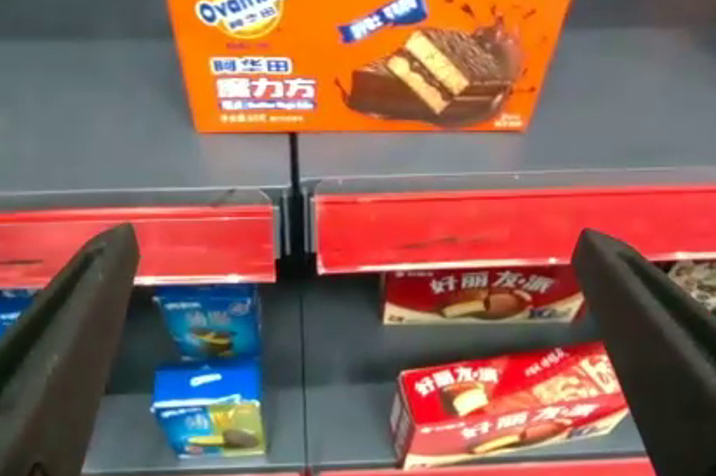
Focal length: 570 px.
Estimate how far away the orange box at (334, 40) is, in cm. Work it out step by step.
Real size ≈ 17.6 cm
Endpoints: (178, 40), (555, 40)
Apparent size = 555 - 178 = 377 px
Distance from the camera = focal length × real size / apparent size = 570 × 17.6 / 377 = 26.6 cm
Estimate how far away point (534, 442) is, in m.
0.591
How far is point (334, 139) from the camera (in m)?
0.303
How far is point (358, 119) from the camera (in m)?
0.300
